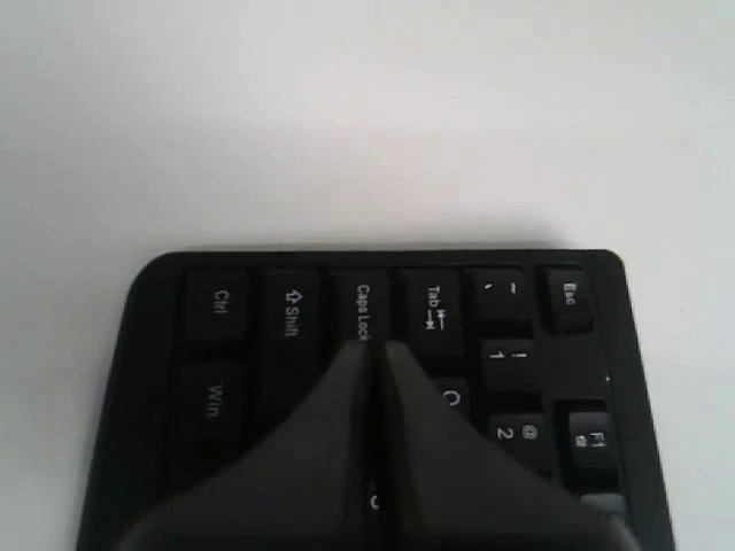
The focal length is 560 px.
1. Estimate the distance between the fingertips and the keyboard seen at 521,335. Use m.
0.052 m.
2. The gripper should point straight at the key seen at 215,297. How far must it move in each in-plane direction in m?
0.041 m left and 0.011 m up.
3. How far in front of the end effector tip, along its axis, is the key seen at 215,297 in m?
0.035 m.
